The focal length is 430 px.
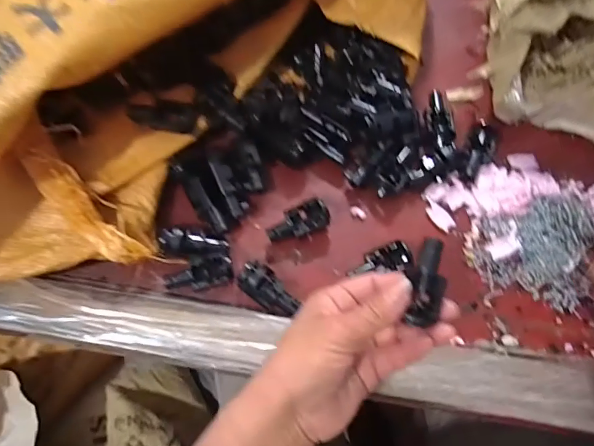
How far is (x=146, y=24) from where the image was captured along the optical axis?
279 millimetres

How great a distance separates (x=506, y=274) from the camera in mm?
355

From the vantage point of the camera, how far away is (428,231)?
369 mm

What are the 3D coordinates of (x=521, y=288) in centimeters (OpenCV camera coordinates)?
(18.5, 5.4, 35.1)

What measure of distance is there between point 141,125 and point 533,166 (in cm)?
35.1

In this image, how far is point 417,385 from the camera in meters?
0.30

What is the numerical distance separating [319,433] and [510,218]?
242 millimetres

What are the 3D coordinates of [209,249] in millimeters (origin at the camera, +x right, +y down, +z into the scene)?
(-71, 22, 346)

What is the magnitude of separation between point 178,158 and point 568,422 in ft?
1.16

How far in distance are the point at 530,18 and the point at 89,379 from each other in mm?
874

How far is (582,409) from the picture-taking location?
0.30 metres

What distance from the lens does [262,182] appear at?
1.226ft

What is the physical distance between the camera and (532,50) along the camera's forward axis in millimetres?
409

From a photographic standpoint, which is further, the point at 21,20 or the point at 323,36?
the point at 323,36

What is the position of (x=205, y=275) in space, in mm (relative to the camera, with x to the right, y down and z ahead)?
(-75, 42, 346)

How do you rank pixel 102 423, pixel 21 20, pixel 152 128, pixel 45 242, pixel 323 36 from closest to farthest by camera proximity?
pixel 21 20
pixel 45 242
pixel 152 128
pixel 323 36
pixel 102 423

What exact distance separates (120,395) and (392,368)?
66.1cm

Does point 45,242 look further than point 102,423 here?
No

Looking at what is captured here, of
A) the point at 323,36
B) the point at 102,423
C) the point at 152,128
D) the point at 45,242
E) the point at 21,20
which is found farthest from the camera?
the point at 102,423

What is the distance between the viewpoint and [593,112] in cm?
41.1

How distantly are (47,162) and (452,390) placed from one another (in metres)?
0.34

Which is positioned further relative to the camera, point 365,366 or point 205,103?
point 205,103

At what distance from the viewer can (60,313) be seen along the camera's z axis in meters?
0.32
